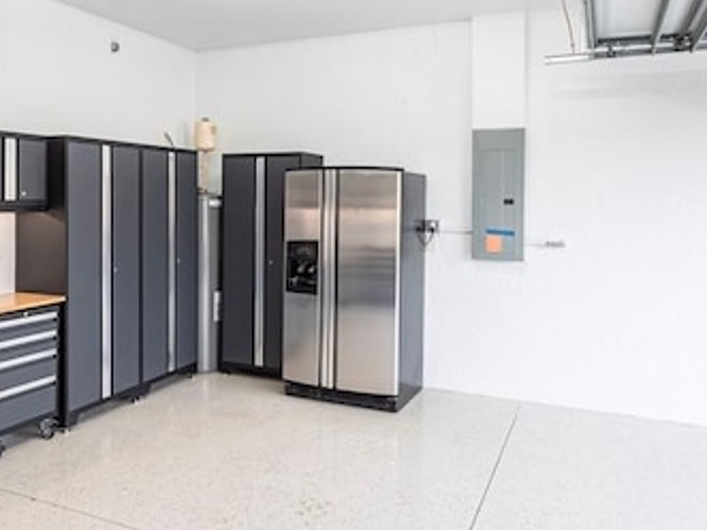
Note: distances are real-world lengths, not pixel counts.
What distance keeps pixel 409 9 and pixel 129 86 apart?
2509mm

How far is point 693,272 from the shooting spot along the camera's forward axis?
4.80 metres

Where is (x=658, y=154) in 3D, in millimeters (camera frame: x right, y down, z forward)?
(2187, -812, 4801)

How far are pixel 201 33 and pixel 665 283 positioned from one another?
4290 millimetres

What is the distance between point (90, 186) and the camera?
14.2 ft

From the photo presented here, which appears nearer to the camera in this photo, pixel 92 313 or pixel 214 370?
pixel 92 313

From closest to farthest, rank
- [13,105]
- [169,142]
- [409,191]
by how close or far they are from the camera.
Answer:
[13,105]
[409,191]
[169,142]

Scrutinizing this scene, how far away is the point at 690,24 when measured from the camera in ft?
12.8

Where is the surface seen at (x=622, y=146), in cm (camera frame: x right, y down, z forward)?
(197, -89, 488)

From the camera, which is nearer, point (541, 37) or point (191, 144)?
point (541, 37)

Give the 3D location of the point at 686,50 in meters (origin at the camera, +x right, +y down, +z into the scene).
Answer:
(2.13, -1.40, 4.25)

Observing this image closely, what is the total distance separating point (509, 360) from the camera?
5329mm

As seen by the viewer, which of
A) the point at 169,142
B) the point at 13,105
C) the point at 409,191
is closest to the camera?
the point at 13,105

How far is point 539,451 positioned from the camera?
426 centimetres

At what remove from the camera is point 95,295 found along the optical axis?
444 centimetres

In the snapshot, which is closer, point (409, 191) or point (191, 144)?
point (409, 191)

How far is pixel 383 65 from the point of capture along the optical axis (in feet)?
18.2

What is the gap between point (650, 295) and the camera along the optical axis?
4.91 meters

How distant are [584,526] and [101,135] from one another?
4.38m

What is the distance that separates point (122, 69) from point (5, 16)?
48.0 inches

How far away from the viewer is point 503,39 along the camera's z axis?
5075mm

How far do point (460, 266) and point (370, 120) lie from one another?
4.91ft

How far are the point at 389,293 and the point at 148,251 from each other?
1933 mm
